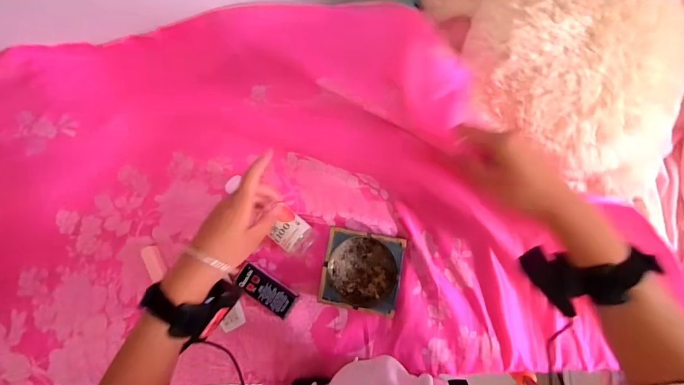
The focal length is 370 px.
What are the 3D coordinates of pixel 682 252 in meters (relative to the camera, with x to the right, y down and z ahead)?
(0.651, 0.115, 0.708)

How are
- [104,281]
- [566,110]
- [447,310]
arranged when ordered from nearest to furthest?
[566,110], [447,310], [104,281]

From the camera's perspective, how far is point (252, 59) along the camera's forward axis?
706 millimetres

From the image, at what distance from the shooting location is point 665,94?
452mm

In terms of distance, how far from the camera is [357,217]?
703 mm

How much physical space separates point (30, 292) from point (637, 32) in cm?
114.8

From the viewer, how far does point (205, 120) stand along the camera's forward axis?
2.457ft

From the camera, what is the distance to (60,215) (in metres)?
0.787

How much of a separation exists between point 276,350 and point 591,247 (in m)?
0.572

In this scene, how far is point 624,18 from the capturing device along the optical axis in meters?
0.443

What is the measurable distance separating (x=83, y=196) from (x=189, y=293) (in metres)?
0.579

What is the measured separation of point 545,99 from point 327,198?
1.319 ft

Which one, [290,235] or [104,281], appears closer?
[290,235]

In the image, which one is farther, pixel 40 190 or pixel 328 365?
pixel 40 190

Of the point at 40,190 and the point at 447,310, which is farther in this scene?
the point at 40,190

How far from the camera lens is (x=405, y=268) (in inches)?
27.06

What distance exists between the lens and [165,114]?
0.763 metres

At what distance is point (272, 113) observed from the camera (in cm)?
72.5

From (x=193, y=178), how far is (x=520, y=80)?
60.2 centimetres

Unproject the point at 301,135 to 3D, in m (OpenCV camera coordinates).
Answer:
(-0.080, -0.111, 0.723)

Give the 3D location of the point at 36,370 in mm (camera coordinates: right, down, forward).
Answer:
(-641, 374, 781)

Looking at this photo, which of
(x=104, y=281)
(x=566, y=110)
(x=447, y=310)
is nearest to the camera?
(x=566, y=110)

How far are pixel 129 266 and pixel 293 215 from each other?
1.258ft
